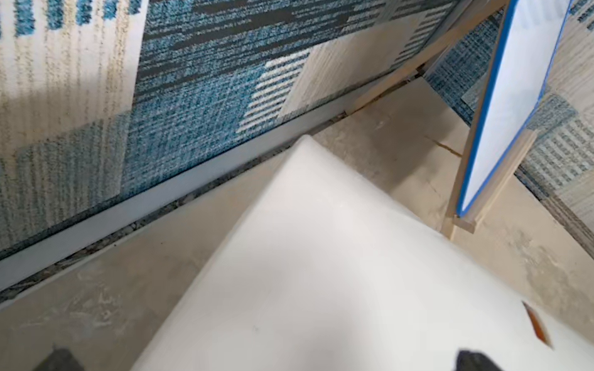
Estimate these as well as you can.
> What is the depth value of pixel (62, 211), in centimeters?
33.8 centimeters
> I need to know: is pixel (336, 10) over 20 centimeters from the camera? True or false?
true
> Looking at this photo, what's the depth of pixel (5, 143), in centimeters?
24.5 centimeters
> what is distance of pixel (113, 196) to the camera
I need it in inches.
14.8 inches
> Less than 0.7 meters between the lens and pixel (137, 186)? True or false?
true
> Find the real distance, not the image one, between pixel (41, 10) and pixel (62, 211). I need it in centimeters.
18.8 centimeters
